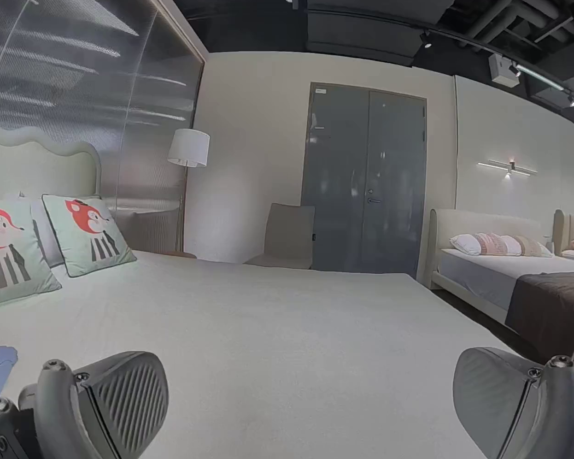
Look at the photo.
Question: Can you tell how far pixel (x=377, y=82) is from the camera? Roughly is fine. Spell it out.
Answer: two hundred seventy-two centimetres

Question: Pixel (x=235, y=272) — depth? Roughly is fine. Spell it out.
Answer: one hundred twenty-one centimetres

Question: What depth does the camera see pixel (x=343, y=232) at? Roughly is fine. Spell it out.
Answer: two hundred ninety centimetres

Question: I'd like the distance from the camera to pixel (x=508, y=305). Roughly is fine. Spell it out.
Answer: one hundred thirty-two centimetres

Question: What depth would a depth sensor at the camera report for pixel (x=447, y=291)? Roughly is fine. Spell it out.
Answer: two hundred thirty-eight centimetres

